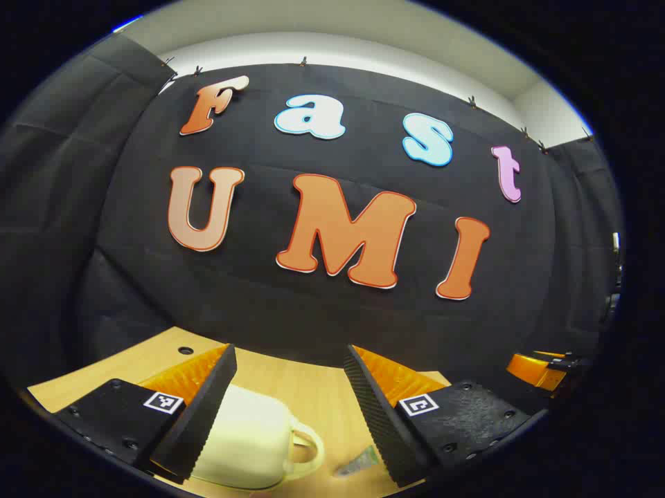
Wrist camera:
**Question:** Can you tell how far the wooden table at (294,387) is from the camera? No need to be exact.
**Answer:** Approx. 25 in

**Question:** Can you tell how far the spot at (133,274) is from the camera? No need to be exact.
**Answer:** Approx. 26 in

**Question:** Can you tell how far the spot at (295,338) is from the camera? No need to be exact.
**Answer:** Approx. 29 in

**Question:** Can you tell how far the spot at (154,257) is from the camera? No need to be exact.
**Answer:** Approx. 26 in

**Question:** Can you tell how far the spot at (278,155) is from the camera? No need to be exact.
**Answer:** Approx. 25 in

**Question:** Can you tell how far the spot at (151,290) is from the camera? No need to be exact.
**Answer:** Approx. 27 in

